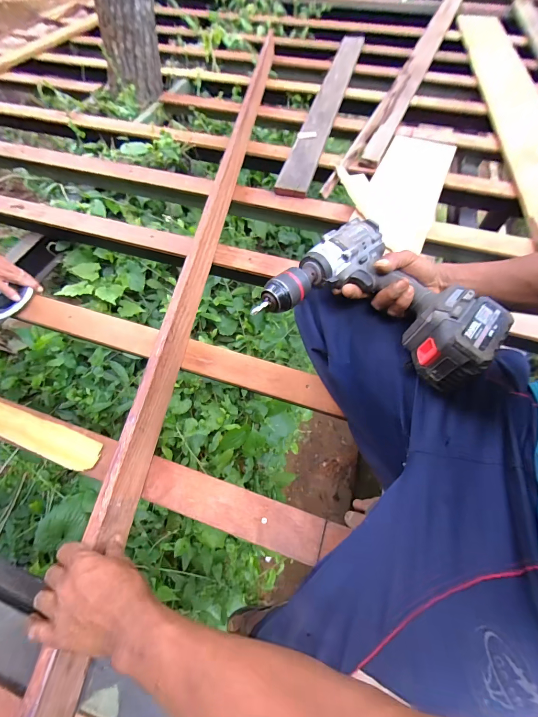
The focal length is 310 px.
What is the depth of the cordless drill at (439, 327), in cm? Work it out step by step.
Edge pixels: (271, 278), (488, 366)
Actual size ≈ 30.4 cm
Size in the image = √((488 - 271)² + (366 - 278)²) = 234 px
Distance from the camera = focal length · actual size / size in the image = 310 · 30.4 / 234 = 40.3 cm
